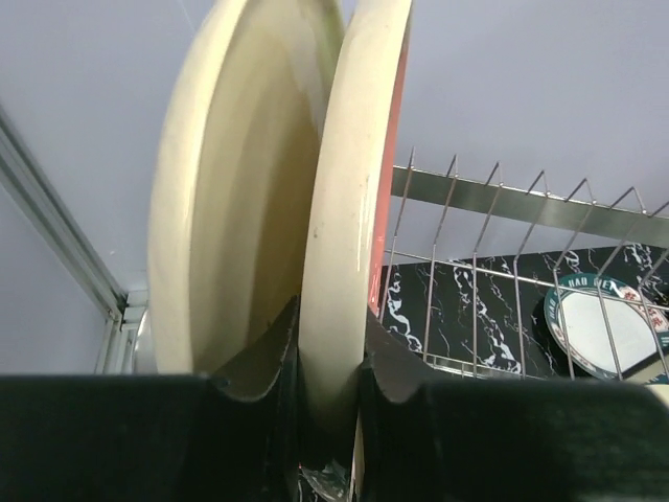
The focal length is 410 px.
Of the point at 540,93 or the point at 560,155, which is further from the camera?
the point at 560,155

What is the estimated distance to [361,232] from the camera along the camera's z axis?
0.088 m

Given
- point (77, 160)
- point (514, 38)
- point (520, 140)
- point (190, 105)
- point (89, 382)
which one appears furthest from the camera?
point (520, 140)

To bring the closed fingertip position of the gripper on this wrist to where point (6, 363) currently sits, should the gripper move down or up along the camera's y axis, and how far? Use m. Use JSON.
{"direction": "down", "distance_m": 0.093}

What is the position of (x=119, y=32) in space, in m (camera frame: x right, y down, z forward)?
(-0.193, -0.198, 0.359)

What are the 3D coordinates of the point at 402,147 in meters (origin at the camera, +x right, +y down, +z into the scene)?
(0.083, -0.133, 0.508)

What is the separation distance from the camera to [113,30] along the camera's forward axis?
1.171ft

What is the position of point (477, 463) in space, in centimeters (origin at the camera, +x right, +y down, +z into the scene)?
(1.2, 1.8, 3.4)

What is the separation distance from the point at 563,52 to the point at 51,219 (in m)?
0.618

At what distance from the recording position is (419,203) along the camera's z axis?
0.596 meters

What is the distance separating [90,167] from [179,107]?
45.3 centimetres

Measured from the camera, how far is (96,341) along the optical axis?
0.612 m

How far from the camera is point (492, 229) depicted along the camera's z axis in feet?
2.204

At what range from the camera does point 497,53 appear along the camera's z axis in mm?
426

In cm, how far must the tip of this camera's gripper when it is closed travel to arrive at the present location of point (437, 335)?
51.5

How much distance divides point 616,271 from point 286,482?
0.824m

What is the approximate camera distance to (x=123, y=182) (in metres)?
0.490

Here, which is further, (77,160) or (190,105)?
(77,160)

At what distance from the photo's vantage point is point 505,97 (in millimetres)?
471

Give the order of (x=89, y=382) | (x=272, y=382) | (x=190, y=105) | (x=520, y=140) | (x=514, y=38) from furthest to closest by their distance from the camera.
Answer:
(x=520, y=140), (x=514, y=38), (x=190, y=105), (x=272, y=382), (x=89, y=382)

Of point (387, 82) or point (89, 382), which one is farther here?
point (387, 82)

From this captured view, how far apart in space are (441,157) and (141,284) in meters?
0.501

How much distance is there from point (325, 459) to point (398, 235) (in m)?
0.567

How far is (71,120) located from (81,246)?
0.192 m

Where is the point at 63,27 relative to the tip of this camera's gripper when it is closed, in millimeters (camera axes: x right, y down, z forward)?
(-235, -216, 201)

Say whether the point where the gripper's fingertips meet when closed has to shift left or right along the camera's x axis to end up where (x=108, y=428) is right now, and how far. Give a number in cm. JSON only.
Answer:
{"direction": "left", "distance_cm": 1.6}

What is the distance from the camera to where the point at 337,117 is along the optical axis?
0.296ft
